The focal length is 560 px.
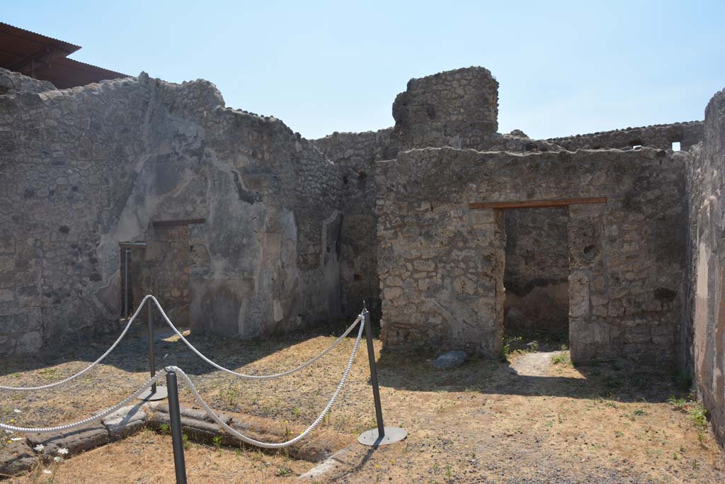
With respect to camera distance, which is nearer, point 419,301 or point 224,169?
point 419,301

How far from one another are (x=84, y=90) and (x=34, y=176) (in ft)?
5.63

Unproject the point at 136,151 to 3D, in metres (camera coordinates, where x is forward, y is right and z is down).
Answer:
(9.82, -3.96, -1.59)

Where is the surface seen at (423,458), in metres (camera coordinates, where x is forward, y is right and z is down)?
(4.18, 0.46, 1.61)

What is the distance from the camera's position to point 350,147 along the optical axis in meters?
12.8

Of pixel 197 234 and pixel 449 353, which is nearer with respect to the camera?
pixel 449 353

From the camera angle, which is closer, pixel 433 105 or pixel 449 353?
pixel 449 353

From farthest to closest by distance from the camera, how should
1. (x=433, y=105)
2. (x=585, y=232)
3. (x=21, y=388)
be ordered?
(x=433, y=105) → (x=585, y=232) → (x=21, y=388)

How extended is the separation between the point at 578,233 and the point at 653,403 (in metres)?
2.20

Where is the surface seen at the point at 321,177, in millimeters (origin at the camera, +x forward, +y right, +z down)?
(10953, -794, -1257)

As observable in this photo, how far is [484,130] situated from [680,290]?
540 centimetres

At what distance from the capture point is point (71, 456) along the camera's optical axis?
193 inches

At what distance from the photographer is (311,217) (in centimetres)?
1041

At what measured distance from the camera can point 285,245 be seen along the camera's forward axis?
31.6 ft

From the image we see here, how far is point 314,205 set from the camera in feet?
34.7

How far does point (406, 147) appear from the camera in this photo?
11570 mm

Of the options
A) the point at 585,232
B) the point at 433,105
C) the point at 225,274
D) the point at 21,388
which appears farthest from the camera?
the point at 433,105

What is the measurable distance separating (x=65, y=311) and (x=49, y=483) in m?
5.03

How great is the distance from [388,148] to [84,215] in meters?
5.91

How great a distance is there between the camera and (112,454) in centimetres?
495

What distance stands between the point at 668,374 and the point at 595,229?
179cm

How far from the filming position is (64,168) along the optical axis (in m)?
8.79

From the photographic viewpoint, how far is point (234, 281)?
30.0 feet
